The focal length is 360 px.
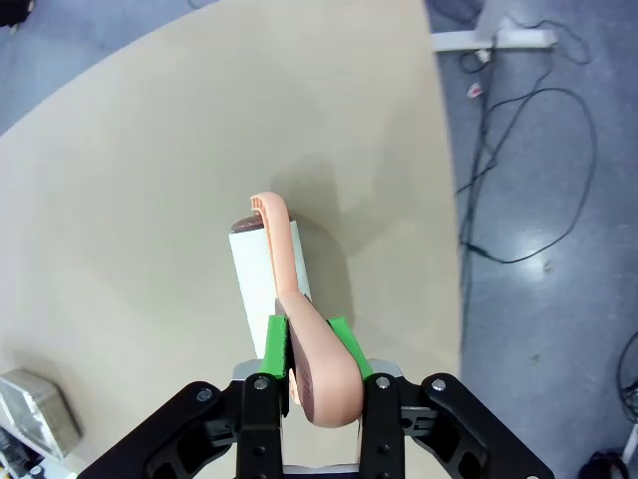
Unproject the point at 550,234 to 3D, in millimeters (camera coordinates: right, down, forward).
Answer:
(738, -37, 994)

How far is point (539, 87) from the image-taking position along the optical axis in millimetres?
906

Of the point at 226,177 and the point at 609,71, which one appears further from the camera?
the point at 609,71

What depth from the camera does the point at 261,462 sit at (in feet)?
0.253

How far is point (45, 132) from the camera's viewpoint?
0.321m

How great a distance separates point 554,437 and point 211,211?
157.0cm

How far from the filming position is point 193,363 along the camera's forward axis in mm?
315

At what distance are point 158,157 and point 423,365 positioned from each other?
27.5cm

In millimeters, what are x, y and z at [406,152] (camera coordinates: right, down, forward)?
(57, -62, 230)

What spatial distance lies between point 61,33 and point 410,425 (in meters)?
2.241

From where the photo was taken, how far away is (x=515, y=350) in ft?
3.594

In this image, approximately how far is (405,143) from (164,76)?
207mm

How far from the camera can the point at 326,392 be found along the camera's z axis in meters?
0.108

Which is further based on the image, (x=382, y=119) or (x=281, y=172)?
(x=281, y=172)

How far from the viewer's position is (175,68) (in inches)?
10.29

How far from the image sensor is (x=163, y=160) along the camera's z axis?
280mm

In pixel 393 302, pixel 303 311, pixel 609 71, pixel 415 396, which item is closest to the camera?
pixel 415 396

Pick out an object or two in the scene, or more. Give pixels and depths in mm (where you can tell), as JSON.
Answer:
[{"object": "roll", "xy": [260, 274], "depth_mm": 205}, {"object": "pan", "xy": [36, 414]}]
